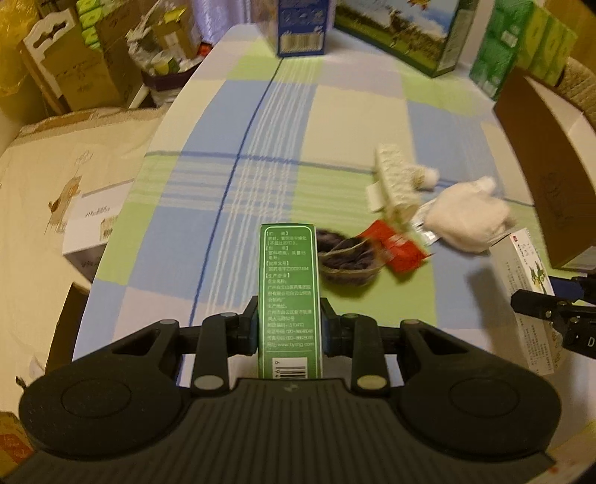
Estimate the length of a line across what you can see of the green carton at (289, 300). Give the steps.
Real span: about 2.9 cm
Opposite edges: (258, 301), (320, 300)
Apparent span = sqrt((320 - 258)^2 + (301 - 300)^2) = 62 px
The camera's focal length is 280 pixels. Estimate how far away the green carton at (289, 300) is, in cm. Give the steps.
Depth = focal length * real span / apparent span = 280 * 2.9 / 62 = 13.1 cm
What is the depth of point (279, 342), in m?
0.120
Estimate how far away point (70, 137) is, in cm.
75.0
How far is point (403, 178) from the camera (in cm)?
25.7
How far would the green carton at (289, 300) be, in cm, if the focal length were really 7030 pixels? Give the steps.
Depth = focal length * real span / apparent span = 7030 * 2.9 / 62 = 328.8 cm
